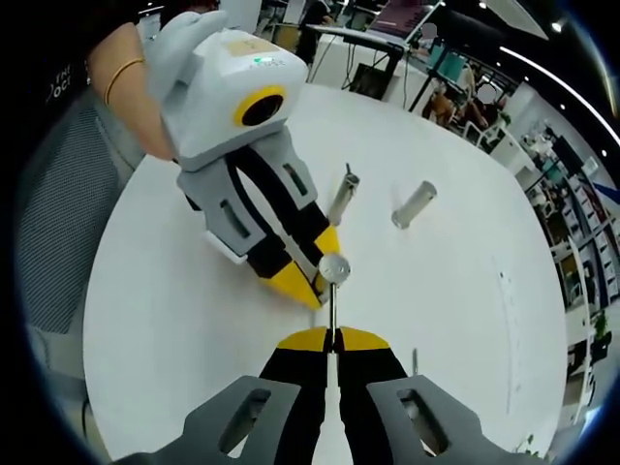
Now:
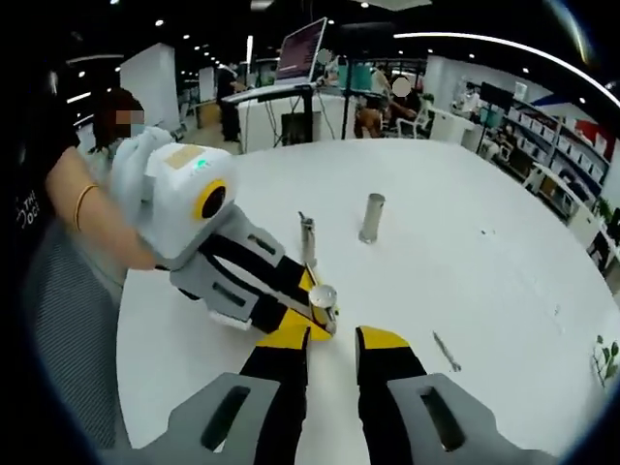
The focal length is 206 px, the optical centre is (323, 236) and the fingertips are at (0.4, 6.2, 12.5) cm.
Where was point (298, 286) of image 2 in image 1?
[314, 241]
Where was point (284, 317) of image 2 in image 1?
[284, 268]
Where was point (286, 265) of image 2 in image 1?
[310, 213]
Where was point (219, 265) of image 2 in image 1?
[238, 183]
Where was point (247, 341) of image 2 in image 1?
[235, 278]
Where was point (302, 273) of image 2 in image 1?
[324, 229]
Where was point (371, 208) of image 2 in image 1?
[418, 195]
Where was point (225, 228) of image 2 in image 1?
[263, 145]
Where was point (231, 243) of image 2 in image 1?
[262, 164]
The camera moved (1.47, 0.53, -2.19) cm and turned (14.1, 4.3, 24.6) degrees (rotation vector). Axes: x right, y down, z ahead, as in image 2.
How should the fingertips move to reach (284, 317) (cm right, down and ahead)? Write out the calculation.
In image 1: (284, 268)
Lens distortion: too large to triangulate
Depth ≈ 13.8 cm
Right of the camera ≈ -2.8 cm
Down from the camera ≈ 5.8 cm
From the fingertips = (right, down, depth) - fingertips = (-2.8, 5.8, 13.8) - (0.4, 6.2, 12.5) = (-3.2, -0.4, 1.3) cm
Between the fingers? maybe
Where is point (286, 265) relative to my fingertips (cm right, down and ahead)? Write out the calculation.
In image 1: (310, 213)
Lens distortion: too large to triangulate
Depth ≈ 16.4 cm
Right of the camera = (x - centre x) * depth / focal length = (286 - 323) * 16.4 / 206 = -2.9 cm
Down from the camera = (y - centre y) * depth / focal length = (265 - 236) * 16.4 / 206 = 2.3 cm
From the fingertips = (right, down, depth) - fingertips = (-2.9, 2.3, 16.4) - (0.4, 6.2, 12.5) = (-3.3, -3.9, 3.9) cm
Between the fingers? no
